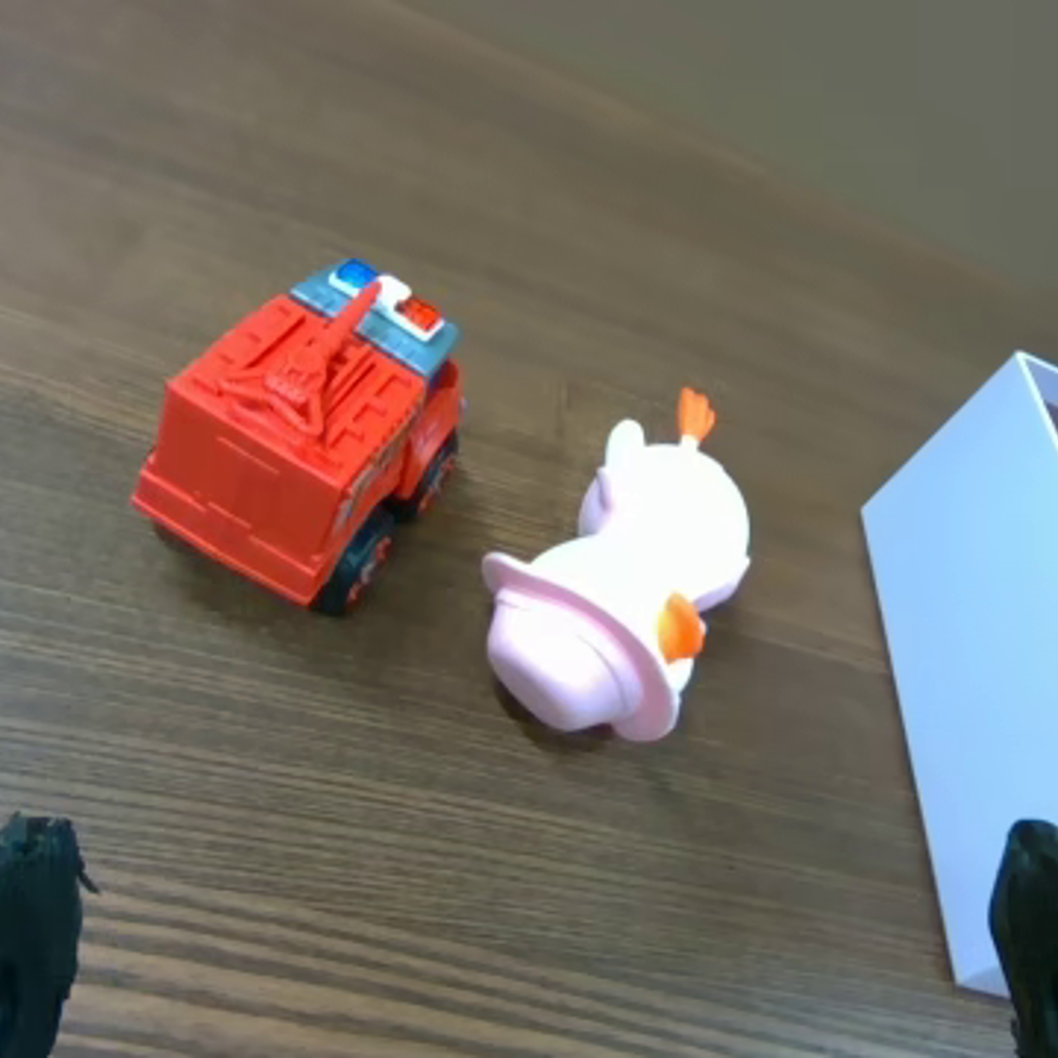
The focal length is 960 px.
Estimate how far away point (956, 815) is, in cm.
28.8
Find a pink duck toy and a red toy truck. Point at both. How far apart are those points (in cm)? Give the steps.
Pink duck toy: pixel (595, 633), depth ≈ 24.1 cm
Red toy truck: pixel (301, 456), depth ≈ 20.5 cm
Difference across the image ≈ 7.7 cm
Depth difference = 24.1 − 20.5 = 3.6 cm
Distance = √(difference across the image² + depth difference²) = √(7.7² + 3.6²) = 8.5 cm
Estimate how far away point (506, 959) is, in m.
0.22
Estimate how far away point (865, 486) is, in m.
0.41
